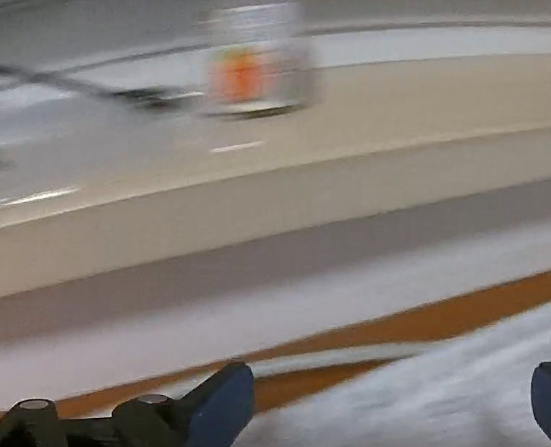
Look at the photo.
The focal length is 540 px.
What's the camera depth reading for the spot at pixel column 238, row 390?
12.3 centimeters.
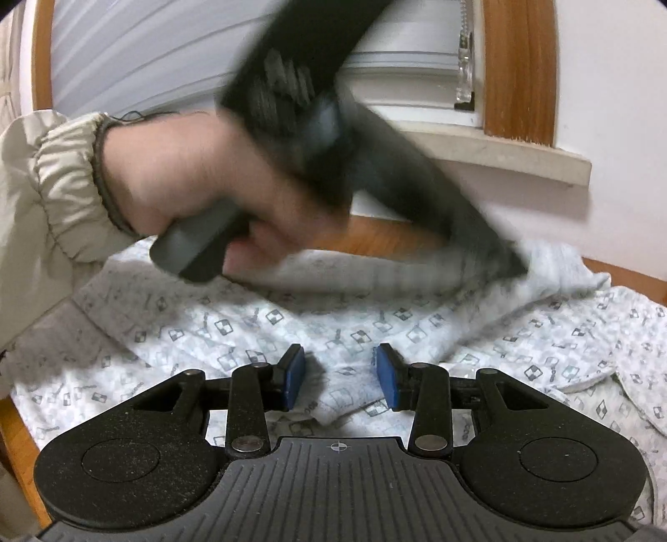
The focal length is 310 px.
What's the camera depth reading for the spot at pixel column 125, row 52?
45.3 centimeters.
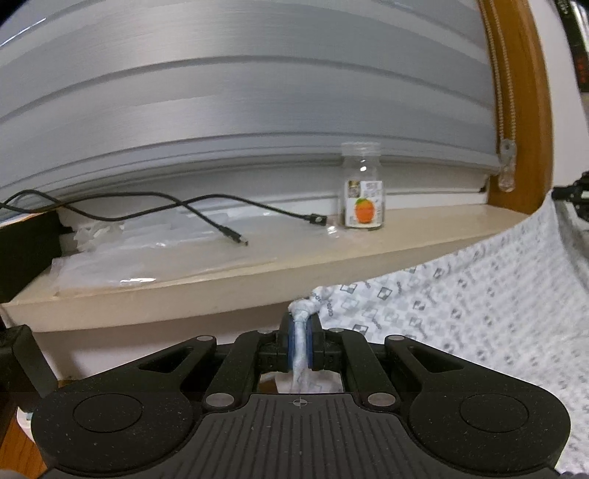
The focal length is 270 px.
What's the camera depth reading for the spot at pixel column 131, row 326?
20.8 centimeters.
